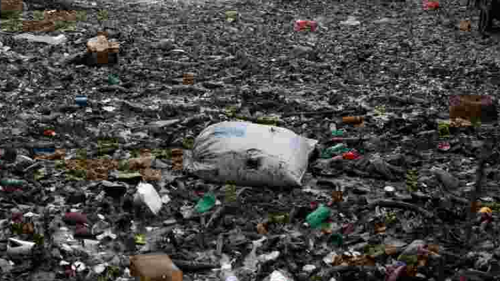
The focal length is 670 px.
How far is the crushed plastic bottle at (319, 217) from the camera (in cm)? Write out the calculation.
Edges: (307, 224), (330, 207)
True size ≈ 20.4 cm
Apparent size = √((330 − 307)² + (224 − 207)²) = 29 px
Depth = focal length × true size ÷ apparent size = 670 × 20.4 ÷ 29 = 471.3 cm
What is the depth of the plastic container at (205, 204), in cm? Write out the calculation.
Edges: (196, 211), (214, 195)
True size ≈ 18.2 cm
Apparent size = √((214 − 196)² + (211 − 195)²) = 24 px
Depth = focal length × true size ÷ apparent size = 670 × 18.2 ÷ 24 = 508.1 cm
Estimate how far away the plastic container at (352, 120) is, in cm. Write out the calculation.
Edges: (341, 120), (364, 120)
True size ≈ 24.6 cm
Apparent size = 364 − 341 = 23 px
Depth = focal length × true size ÷ apparent size = 670 × 24.6 ÷ 23 = 716.6 cm
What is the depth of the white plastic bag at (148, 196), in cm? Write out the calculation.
Edges: (135, 187), (162, 206)
True size ≈ 24.9 cm
Apparent size = √((162 − 135)² + (206 − 187)²) = 33 px
Depth = focal length × true size ÷ apparent size = 670 × 24.9 ÷ 33 = 505.5 cm
